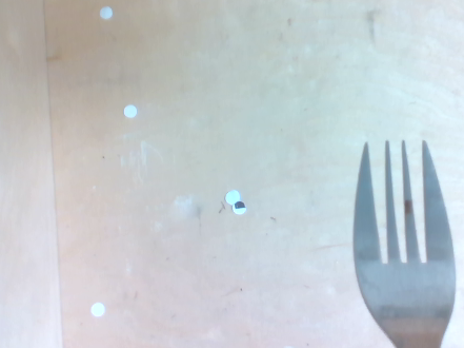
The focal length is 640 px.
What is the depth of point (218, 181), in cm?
39.0
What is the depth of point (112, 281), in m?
0.385
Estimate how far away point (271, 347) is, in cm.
37.8
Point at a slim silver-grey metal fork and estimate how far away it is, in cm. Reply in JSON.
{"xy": [406, 275], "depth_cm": 38.0}
